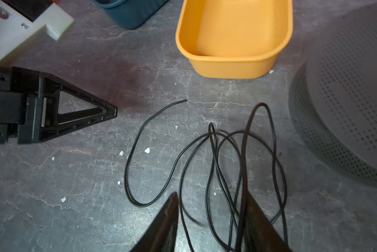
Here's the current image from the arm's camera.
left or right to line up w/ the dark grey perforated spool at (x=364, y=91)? Right
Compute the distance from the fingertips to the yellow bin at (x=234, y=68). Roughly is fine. 0.17 m
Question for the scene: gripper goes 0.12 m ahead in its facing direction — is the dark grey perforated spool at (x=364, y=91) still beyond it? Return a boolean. False
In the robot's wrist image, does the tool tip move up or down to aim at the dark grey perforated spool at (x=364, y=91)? Up
